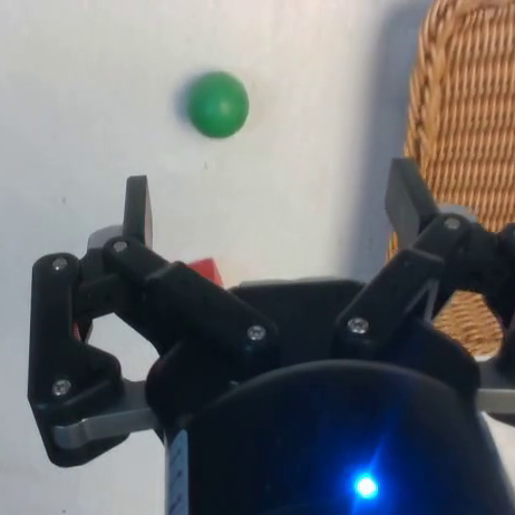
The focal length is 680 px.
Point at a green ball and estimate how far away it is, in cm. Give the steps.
Position in the image: (219, 103)
Endpoints: (215, 71), (215, 138)
Apparent size = 138 - 71 = 67 px
Real size ≈ 4.3 cm
Distance = focal length · real size / apparent size = 680 · 4.3 / 67 = 43.6 cm
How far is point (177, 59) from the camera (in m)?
0.469
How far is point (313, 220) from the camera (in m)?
0.551
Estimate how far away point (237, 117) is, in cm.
45.7
